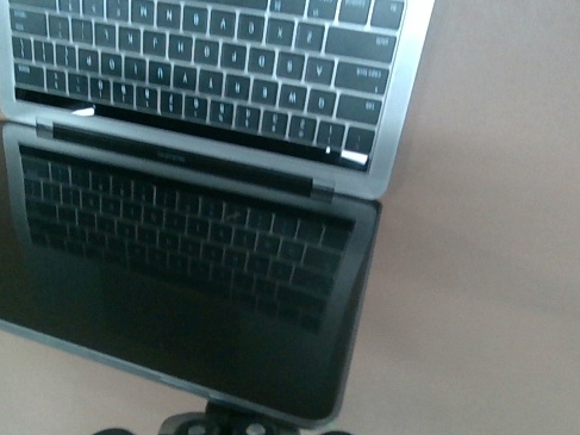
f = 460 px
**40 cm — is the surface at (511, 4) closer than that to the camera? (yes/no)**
Yes.

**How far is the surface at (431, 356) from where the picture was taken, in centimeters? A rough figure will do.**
35

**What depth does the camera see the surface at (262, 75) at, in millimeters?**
296

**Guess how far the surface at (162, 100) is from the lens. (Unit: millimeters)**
317

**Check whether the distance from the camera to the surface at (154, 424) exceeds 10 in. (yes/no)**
Yes.

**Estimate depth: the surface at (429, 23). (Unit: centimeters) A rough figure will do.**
27

